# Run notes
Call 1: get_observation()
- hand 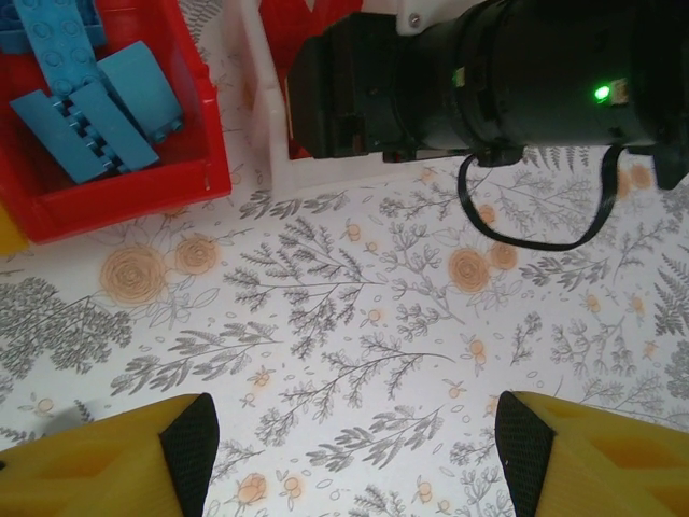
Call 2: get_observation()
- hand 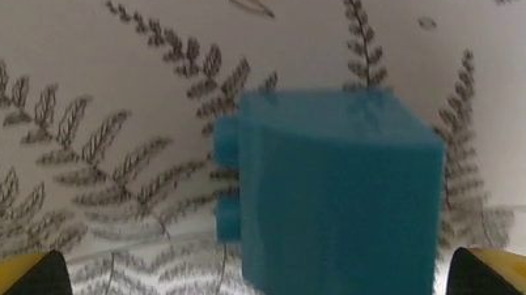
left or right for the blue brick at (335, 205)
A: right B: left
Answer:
A
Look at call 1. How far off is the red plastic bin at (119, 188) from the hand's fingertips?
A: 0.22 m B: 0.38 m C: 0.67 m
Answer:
A
